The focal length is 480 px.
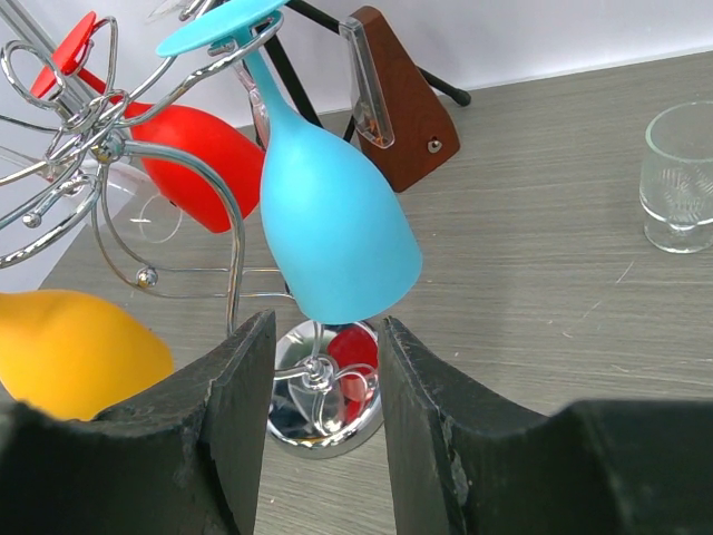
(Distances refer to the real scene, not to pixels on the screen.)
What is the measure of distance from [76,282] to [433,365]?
2.687 ft

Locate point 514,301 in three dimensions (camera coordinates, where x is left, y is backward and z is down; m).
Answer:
(-0.149, -0.465, 0.032)

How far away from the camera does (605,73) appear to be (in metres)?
0.61

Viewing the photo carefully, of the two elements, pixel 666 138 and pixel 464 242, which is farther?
pixel 464 242

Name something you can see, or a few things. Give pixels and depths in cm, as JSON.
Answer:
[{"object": "rack", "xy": [119, 146], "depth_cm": 25.4}]

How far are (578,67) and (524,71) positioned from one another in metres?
0.07

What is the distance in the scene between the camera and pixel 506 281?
480mm

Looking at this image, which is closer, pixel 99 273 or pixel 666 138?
pixel 666 138

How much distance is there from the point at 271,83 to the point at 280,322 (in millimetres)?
367

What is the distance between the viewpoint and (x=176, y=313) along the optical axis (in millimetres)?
628

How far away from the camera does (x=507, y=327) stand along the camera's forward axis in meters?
0.45

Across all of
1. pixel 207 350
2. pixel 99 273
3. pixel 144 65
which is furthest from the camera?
pixel 144 65

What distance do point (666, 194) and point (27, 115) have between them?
987mm

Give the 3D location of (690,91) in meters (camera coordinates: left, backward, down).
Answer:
(-0.367, -0.546, -0.194)

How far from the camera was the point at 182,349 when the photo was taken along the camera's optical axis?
0.58 m

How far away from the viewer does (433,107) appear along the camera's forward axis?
57.3cm

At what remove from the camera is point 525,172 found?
1.834 feet

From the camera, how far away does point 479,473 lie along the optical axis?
0.05 metres
